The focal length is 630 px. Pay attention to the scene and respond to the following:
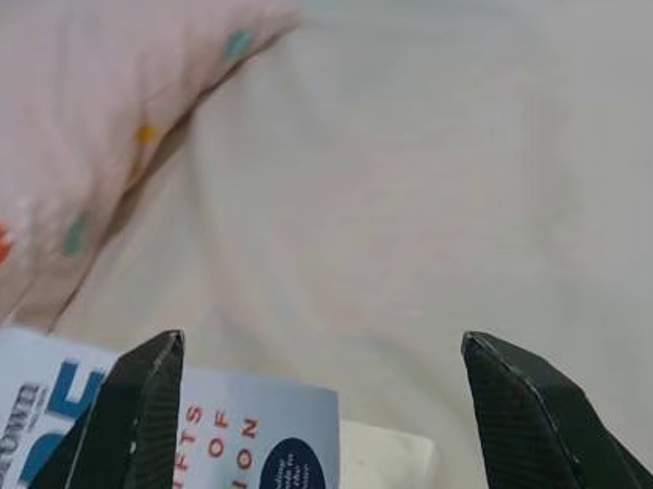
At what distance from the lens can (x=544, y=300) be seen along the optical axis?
0.277 m

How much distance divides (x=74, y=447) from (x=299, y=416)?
135 millimetres

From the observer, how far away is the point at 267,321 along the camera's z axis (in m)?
0.312

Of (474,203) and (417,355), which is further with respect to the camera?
(474,203)

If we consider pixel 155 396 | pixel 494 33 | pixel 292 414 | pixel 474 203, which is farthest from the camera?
pixel 494 33

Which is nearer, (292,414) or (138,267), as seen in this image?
(292,414)

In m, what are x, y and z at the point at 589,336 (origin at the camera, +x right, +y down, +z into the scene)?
(0.103, 0.037, 0.258)

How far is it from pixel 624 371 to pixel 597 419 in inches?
7.01

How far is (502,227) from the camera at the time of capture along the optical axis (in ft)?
1.031

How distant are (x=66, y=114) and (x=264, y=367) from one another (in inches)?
8.26

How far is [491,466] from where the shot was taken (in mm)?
103

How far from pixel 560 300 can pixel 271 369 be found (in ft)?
0.420

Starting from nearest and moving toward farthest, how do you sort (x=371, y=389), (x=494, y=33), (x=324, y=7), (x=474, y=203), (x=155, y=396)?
(x=155, y=396) < (x=371, y=389) < (x=474, y=203) < (x=494, y=33) < (x=324, y=7)

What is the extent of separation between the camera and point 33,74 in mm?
393

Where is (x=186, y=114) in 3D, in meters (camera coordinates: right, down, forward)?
(-0.108, -0.100, 0.490)

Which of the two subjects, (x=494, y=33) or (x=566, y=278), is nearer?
(x=566, y=278)

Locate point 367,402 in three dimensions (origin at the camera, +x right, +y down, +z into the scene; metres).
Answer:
(0.017, 0.065, 0.261)

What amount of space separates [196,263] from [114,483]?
0.295 meters

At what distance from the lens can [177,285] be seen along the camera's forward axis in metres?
0.353

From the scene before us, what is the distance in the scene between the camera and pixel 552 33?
1.392ft

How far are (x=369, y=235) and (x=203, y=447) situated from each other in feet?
0.488

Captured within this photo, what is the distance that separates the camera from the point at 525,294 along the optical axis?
0.924 feet

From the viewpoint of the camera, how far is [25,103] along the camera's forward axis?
14.81 inches
